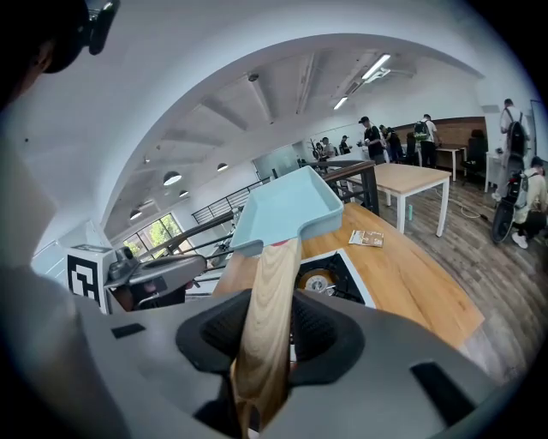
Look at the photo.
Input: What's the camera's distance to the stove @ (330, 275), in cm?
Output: 37.8 centimetres.
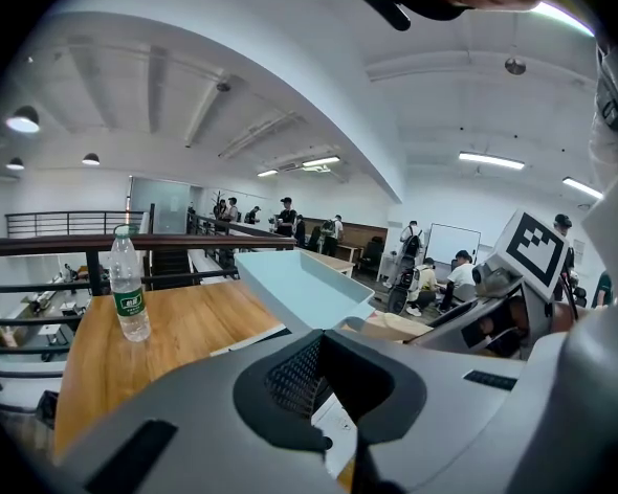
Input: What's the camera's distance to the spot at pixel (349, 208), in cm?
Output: 489.0 centimetres.
